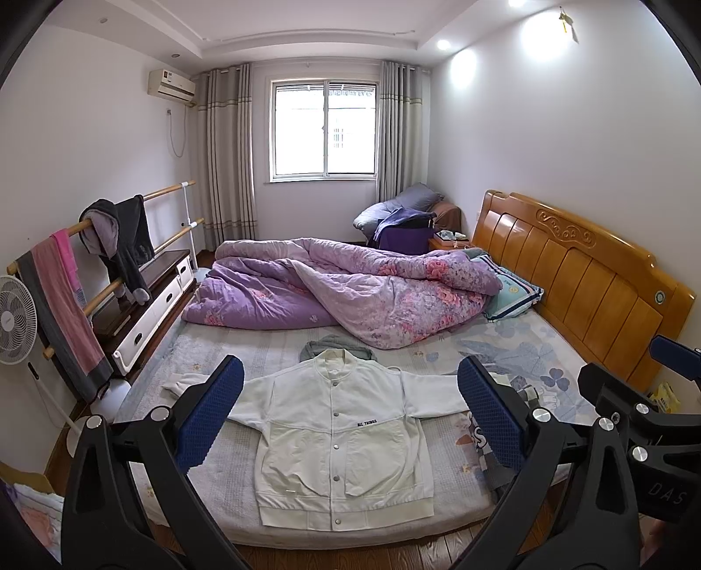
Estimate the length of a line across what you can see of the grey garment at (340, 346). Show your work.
Physical size ≈ 20.5 cm
Opposite edges: (303, 348), (366, 346)
Size in pixels = √((366 - 303)² + (348 - 346)²) = 63 px
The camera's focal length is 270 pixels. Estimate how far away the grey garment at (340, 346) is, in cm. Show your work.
Distance = focal length · physical size / size in pixels = 270 · 20.5 / 63 = 87.9 cm
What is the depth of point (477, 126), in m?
1.49
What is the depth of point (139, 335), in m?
1.12
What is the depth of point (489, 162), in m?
1.46
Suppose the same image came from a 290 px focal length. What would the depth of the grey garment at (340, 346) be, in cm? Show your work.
Distance = focal length · physical size / size in pixels = 290 · 20.5 / 63 = 94.4 cm
